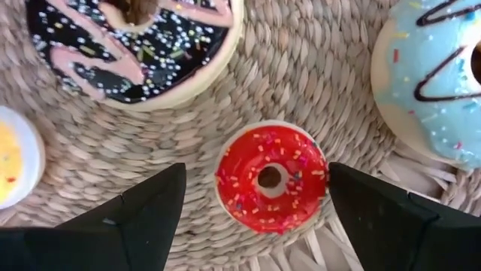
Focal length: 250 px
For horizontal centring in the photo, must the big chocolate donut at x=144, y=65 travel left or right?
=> right
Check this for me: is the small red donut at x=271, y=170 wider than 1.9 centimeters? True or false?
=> true
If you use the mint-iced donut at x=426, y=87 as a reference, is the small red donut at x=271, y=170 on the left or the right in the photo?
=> left
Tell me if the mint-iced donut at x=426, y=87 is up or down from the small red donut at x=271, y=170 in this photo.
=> up
